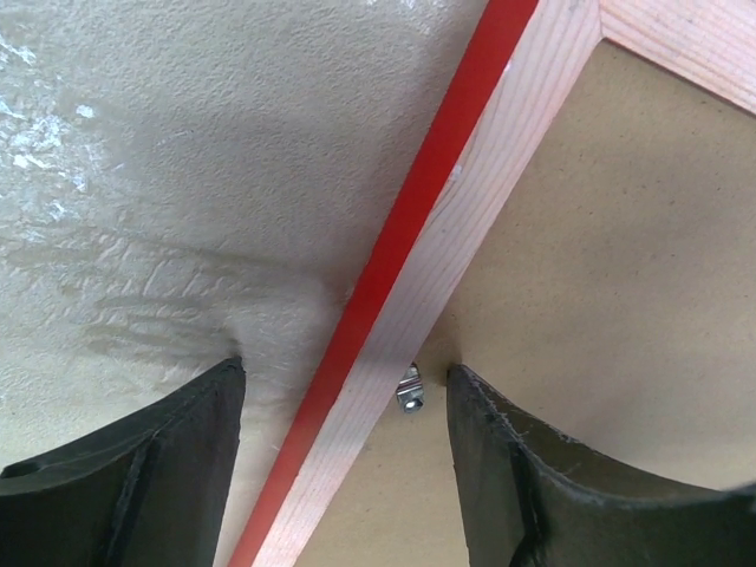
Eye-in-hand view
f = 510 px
the small metal clip @ <408, 402> z distance from camera - 155 mm
the small metal clip @ <408, 402> horizontal offset from tool tip - Right: 19 mm
